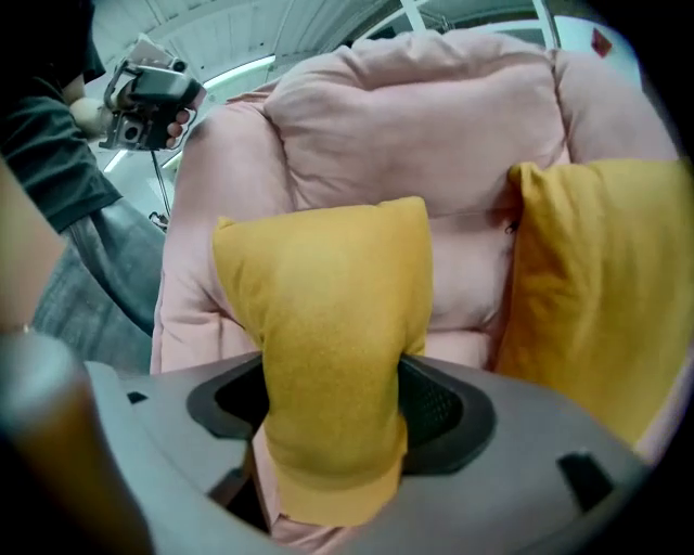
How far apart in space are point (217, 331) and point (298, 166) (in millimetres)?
204

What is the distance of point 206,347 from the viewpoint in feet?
0.442

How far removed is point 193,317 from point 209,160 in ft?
0.582

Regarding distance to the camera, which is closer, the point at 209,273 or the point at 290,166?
the point at 209,273

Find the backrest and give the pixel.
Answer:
(418, 110)

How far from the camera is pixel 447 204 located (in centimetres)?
14.1

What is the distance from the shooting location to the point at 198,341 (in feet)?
0.437

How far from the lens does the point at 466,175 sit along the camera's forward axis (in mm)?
113

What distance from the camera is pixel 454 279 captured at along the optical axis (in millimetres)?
153

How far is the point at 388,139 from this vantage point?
11.5cm

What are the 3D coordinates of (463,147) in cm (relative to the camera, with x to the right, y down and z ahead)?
(10.8, -11.0, 9.7)

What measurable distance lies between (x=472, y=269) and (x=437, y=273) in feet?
0.129

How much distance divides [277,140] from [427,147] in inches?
6.94

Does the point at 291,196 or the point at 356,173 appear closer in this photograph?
the point at 356,173

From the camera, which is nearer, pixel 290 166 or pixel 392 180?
pixel 392 180

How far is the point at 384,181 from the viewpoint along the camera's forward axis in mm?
144

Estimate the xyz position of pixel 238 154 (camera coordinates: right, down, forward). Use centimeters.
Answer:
(-11.5, -14.1, 14.4)

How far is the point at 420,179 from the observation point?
0.132 metres
